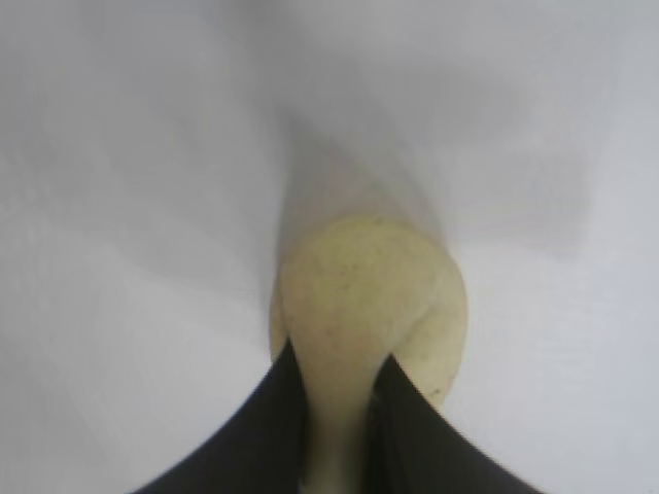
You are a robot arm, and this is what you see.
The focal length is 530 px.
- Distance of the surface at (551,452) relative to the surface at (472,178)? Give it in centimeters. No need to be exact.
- It comes to 9cm.
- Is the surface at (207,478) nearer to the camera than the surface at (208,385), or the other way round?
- The surface at (207,478) is nearer the lens.
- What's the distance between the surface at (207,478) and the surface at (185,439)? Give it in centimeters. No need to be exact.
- About 12cm apart.
